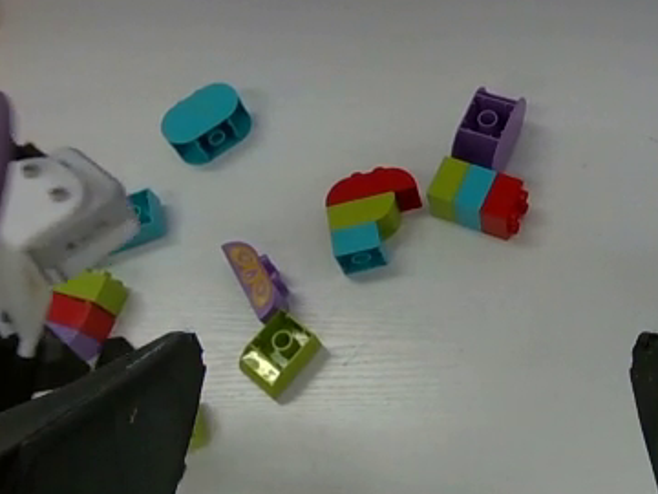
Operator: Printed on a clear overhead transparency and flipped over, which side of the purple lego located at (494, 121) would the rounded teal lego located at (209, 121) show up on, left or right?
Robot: right
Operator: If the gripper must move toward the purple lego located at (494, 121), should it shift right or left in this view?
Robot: right
